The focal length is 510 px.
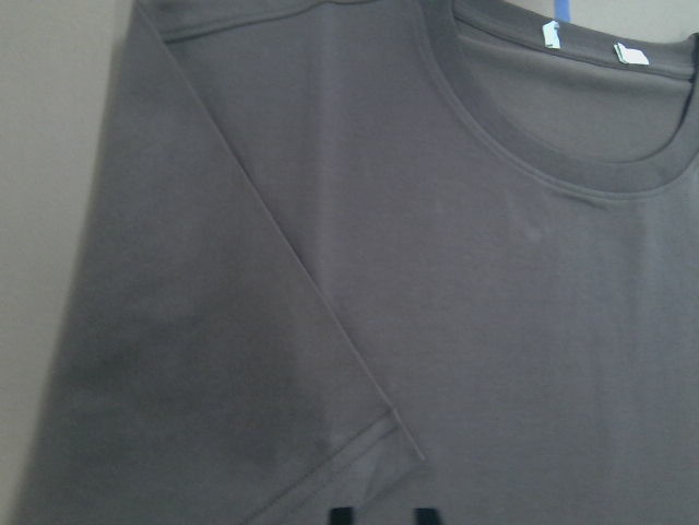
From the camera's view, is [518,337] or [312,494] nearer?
[312,494]

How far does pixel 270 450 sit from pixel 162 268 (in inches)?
3.12

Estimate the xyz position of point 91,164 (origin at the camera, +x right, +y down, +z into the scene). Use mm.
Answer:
(-98, -38, 192)

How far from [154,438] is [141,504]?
22 millimetres

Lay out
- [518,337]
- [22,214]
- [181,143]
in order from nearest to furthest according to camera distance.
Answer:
[22,214] < [181,143] < [518,337]

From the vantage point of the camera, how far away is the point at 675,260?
0.883ft

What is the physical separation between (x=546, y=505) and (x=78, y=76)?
0.261 metres

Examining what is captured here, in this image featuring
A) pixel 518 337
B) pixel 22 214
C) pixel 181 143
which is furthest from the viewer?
pixel 518 337

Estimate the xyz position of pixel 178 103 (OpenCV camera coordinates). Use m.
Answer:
(-0.070, -0.066, 0.207)

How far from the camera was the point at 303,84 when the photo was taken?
225mm

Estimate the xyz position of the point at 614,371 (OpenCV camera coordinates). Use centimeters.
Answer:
(12.7, 5.1, 24.3)

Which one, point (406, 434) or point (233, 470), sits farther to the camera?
point (406, 434)

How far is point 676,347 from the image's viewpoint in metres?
0.257

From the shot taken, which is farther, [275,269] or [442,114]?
[442,114]

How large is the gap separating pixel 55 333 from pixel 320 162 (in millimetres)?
121

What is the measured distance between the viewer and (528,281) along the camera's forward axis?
0.239 meters

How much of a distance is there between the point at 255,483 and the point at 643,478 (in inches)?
7.08

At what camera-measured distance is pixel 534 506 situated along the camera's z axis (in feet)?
0.711

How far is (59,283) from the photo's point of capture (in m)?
0.181

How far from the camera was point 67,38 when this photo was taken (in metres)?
0.199

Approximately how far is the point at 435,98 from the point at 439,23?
42 mm

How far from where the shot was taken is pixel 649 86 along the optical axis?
29.1 centimetres

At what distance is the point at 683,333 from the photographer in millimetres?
260
